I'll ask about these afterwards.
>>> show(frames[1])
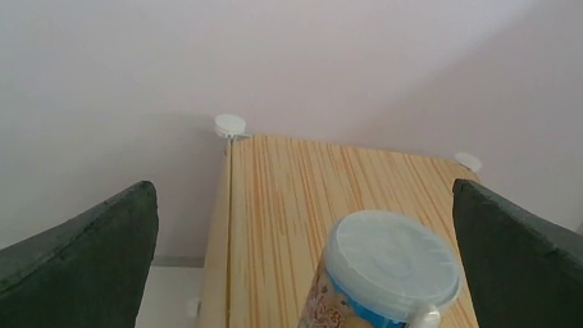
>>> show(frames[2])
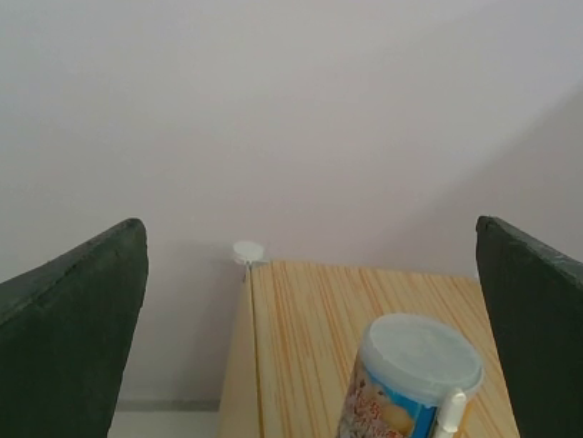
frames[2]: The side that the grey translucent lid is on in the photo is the right.
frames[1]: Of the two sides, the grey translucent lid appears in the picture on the right.
